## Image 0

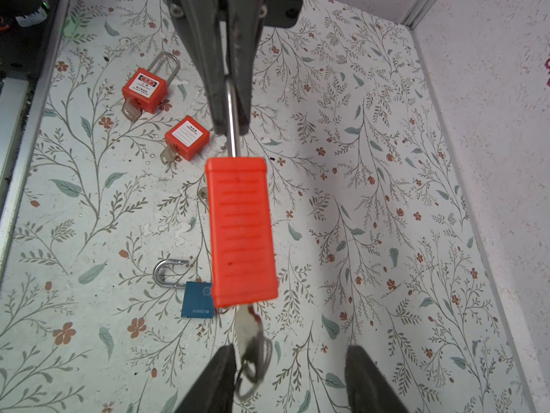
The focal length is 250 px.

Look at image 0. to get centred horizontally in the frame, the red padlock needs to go right.
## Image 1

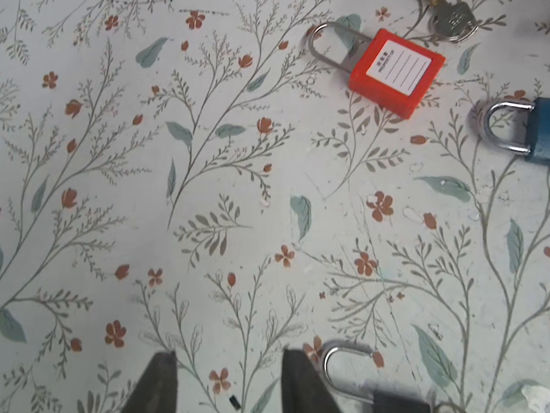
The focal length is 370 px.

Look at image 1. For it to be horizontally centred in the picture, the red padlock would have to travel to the left.
